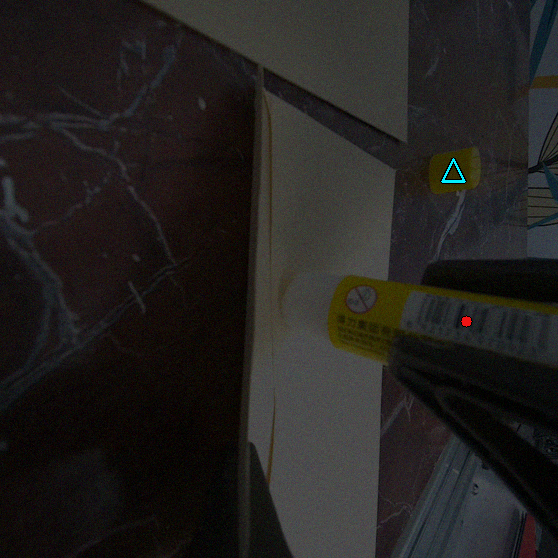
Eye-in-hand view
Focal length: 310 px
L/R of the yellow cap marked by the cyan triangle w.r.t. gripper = Right.
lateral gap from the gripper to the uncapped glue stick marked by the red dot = 0.06 m to the right.
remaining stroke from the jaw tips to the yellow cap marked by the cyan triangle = 0.15 m.
